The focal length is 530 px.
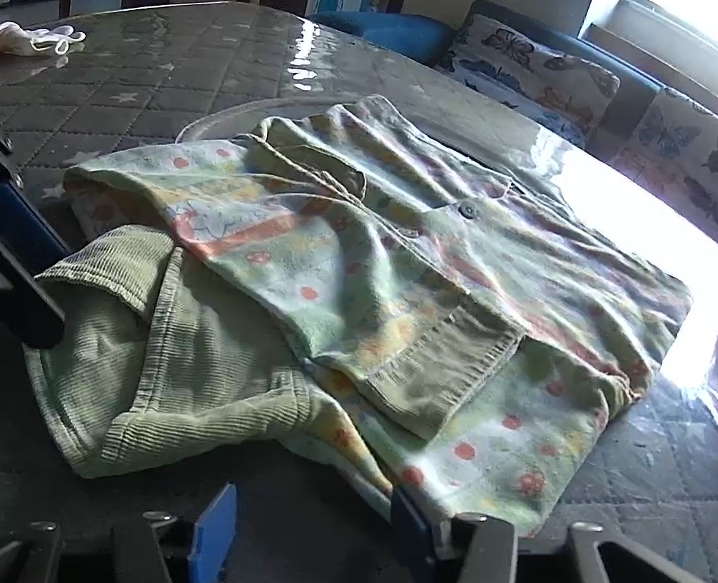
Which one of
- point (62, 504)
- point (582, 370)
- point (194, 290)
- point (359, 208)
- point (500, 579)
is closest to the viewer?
point (500, 579)

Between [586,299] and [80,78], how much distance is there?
0.47 m

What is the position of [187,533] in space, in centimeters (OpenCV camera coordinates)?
(-3.2, 4.4, 8.7)

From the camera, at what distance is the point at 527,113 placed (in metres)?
1.66

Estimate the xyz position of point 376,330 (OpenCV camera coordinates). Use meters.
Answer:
(0.007, 0.016, 0.227)

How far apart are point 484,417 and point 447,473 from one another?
0.134 feet

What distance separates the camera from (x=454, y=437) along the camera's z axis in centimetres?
20.1

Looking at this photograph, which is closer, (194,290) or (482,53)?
(194,290)

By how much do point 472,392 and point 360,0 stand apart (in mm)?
3925

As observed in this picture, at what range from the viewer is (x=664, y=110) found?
5.077ft

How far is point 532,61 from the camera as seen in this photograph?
1724 mm

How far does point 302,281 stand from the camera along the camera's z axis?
0.24 metres

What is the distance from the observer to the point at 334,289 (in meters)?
0.25

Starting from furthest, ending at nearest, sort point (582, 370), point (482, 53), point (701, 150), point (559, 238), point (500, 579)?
point (482, 53), point (701, 150), point (559, 238), point (582, 370), point (500, 579)

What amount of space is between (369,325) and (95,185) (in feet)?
0.56

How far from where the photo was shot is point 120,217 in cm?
25.3

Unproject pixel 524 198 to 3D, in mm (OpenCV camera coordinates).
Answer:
(138, -80, 425)

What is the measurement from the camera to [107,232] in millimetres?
224

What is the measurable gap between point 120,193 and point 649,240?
1.492 ft

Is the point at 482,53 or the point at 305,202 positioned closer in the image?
the point at 305,202

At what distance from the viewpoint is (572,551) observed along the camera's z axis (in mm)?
78

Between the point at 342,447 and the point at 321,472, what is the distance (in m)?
0.02
